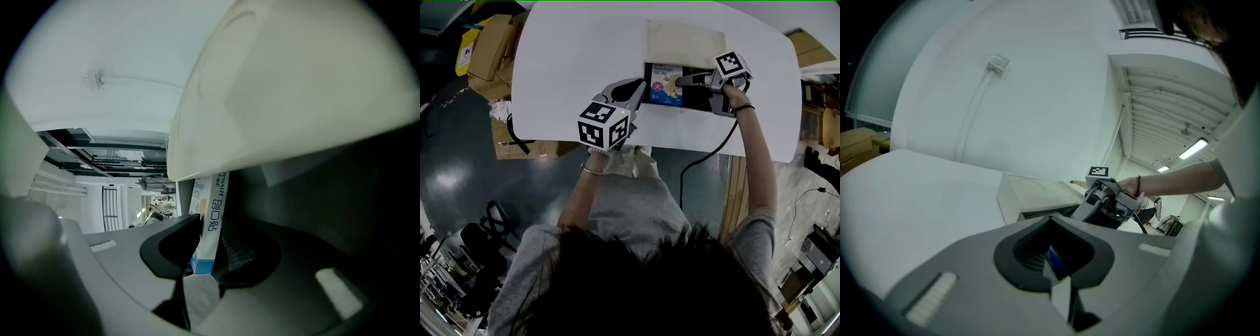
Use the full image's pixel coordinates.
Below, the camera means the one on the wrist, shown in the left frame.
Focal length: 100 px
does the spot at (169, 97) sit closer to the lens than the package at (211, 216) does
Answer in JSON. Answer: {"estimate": false}
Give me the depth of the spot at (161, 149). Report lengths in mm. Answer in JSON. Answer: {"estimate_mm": 1492}
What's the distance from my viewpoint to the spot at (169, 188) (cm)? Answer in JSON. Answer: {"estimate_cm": 298.5}
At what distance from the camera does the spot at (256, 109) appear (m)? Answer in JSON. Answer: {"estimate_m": 0.038}
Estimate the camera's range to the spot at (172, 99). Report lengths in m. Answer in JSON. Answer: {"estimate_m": 0.434}
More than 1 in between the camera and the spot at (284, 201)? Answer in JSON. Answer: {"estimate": true}
